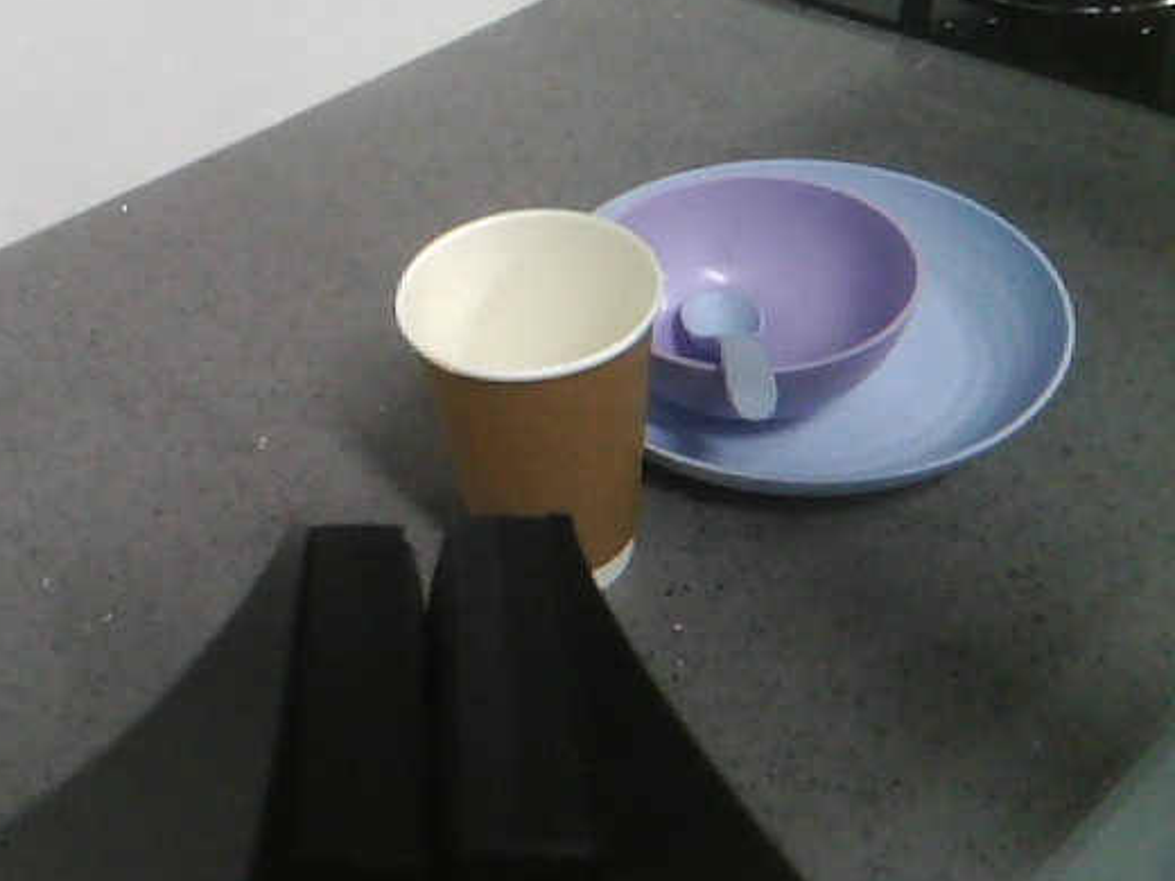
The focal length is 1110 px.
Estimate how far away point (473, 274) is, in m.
0.405
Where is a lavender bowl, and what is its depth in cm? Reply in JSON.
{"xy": [812, 269], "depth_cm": 51.2}
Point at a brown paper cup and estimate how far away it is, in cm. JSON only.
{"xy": [536, 387], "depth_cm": 34.3}
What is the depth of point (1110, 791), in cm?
34.0
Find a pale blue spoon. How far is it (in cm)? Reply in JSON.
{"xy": [733, 349], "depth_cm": 42.2}
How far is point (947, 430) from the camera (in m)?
0.448
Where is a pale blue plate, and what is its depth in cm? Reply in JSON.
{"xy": [986, 308], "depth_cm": 49.7}
